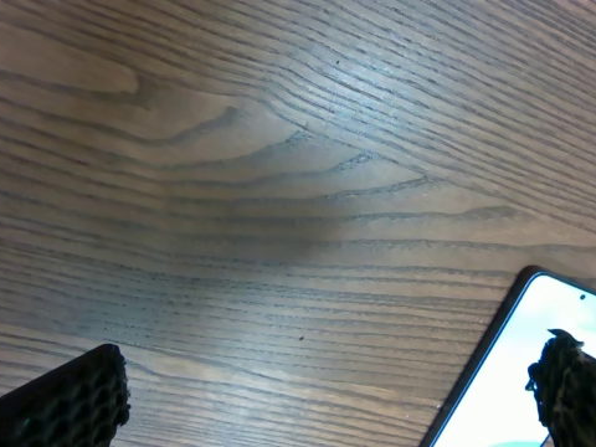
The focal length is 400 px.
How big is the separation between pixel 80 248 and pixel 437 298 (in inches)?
6.95

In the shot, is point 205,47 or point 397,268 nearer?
point 205,47

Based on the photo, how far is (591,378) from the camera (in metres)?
0.07

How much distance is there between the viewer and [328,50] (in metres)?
0.17

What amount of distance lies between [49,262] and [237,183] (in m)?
0.09

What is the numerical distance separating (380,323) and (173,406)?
11.7 centimetres

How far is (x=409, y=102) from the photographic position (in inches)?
7.13

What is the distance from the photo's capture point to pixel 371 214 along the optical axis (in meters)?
0.19

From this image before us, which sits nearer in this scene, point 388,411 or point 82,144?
point 82,144

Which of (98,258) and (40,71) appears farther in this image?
(98,258)

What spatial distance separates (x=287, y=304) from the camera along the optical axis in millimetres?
203

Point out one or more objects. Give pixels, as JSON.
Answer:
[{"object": "phone", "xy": [530, 361]}]

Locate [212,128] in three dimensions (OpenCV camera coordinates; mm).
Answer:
(-36, -41, 175)

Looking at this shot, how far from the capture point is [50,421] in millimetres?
71

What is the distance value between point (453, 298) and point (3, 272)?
0.711ft

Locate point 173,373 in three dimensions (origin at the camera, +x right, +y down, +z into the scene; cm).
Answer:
(-6.3, 7.6, 20.7)

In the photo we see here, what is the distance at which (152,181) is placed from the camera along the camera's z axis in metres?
0.18

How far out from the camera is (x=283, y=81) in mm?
173
